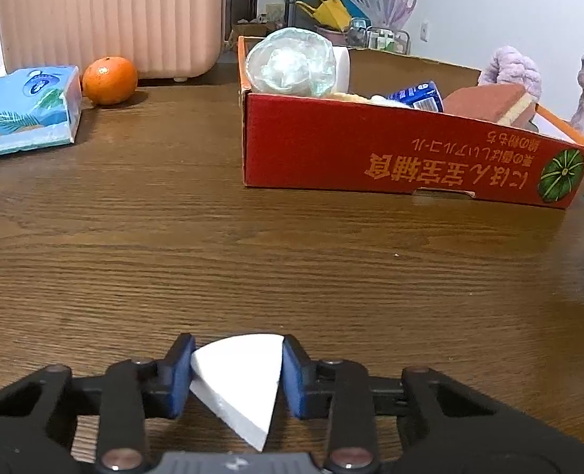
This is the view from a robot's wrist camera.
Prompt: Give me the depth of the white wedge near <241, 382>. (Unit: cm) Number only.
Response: 12.8

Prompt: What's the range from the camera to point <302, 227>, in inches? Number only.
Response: 9.6

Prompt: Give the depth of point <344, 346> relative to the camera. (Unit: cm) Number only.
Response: 17.7

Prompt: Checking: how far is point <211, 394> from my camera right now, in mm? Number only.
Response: 127

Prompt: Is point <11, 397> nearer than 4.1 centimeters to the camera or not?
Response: No

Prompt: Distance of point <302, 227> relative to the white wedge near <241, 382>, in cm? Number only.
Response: 13.1

